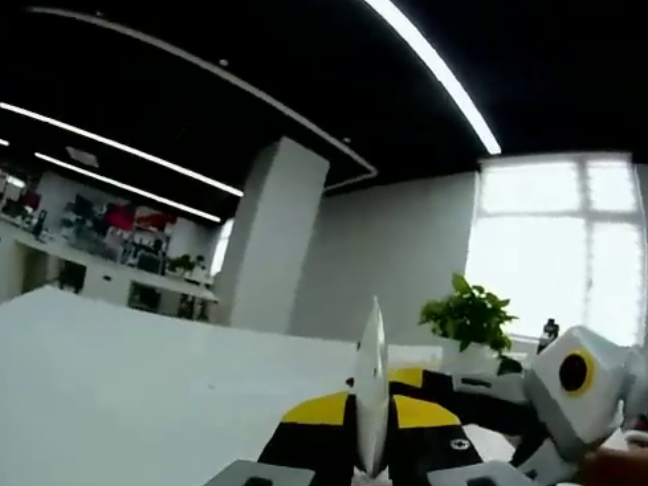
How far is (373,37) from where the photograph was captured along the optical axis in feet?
5.65

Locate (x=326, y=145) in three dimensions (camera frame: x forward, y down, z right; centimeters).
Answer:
(322.9, -117.5, 0.7)

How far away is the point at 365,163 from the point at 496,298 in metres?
2.66

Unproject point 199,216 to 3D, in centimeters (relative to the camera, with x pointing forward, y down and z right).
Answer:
(530.8, -56.8, -254.7)

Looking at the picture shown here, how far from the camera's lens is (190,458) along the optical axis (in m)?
0.19

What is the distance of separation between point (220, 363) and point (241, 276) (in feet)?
7.47

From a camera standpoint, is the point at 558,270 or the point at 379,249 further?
the point at 379,249

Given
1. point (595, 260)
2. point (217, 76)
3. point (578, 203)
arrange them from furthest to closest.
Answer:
point (217, 76)
point (578, 203)
point (595, 260)

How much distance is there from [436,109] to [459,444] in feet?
8.95

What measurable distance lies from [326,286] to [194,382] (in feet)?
11.34

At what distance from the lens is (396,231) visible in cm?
316.6

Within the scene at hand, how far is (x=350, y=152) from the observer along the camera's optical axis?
3131 millimetres

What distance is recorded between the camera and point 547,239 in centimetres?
181.7

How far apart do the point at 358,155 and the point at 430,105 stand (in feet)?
3.68

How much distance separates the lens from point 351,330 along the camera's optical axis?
321.7cm

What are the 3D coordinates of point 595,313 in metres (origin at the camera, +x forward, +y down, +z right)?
(1.318, 0.492, 2.035)

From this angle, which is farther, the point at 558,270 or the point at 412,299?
the point at 412,299

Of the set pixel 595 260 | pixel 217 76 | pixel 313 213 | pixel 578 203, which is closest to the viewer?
pixel 595 260

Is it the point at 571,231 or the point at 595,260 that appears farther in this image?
the point at 571,231

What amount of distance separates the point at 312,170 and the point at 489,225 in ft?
6.78

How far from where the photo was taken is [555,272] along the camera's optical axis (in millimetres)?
1691

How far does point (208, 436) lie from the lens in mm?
244

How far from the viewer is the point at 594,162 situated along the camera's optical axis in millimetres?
1557
